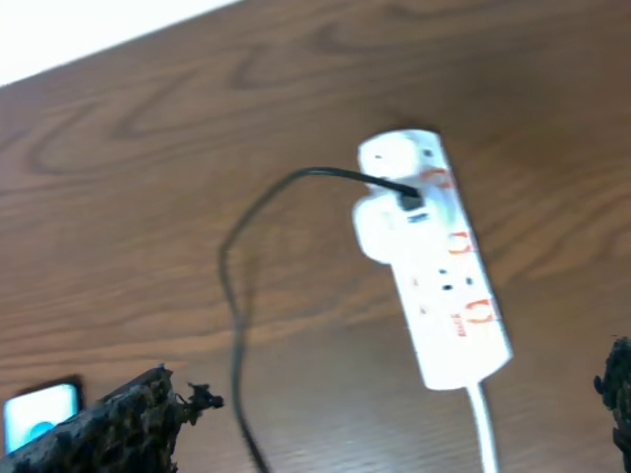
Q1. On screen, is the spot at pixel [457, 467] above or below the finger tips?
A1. Below

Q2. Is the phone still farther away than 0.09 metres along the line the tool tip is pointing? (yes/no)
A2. Yes

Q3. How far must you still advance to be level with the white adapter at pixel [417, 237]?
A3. 0.209 metres

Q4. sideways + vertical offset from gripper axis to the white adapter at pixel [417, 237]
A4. 0.030 metres to the right, then 0.059 metres down

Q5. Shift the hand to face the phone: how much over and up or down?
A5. 0.300 metres to the left, then 0.230 metres down

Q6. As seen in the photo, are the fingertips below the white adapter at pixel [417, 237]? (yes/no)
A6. Yes

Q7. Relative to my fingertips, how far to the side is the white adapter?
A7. 0.030 metres to the right

